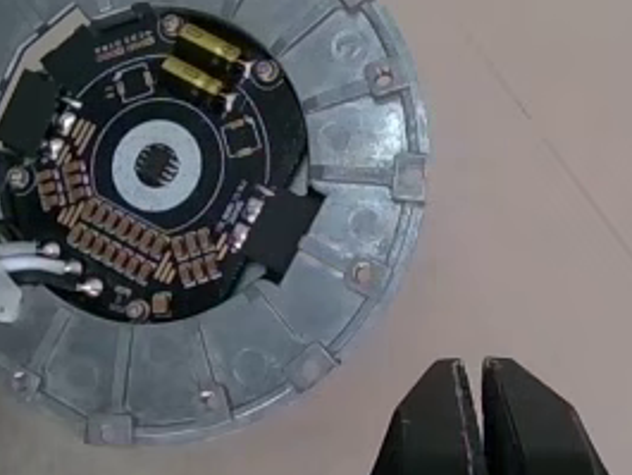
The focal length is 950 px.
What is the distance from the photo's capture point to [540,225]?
0.25 m

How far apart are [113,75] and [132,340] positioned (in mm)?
43

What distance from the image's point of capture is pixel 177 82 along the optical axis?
6.03 inches

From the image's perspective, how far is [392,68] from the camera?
0.479 ft

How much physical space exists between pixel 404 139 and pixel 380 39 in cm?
1.6

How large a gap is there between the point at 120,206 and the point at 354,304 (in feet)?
0.13

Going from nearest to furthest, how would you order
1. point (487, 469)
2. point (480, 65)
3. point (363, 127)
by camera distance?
point (487, 469)
point (363, 127)
point (480, 65)

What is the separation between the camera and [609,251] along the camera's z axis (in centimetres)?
25.8

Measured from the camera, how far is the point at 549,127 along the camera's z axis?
275mm

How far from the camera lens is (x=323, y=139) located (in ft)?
0.48

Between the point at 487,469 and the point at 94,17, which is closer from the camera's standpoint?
the point at 487,469

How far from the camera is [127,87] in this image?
0.15 metres

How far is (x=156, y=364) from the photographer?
0.15 metres

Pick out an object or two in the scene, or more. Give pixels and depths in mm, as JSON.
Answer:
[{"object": "lid", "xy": [153, 170], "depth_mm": 152}]

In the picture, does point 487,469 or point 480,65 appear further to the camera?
point 480,65

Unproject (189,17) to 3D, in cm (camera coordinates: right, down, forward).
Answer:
(-2.0, -3.6, 15.4)

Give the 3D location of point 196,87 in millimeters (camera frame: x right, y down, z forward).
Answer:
(-19, -24, 153)
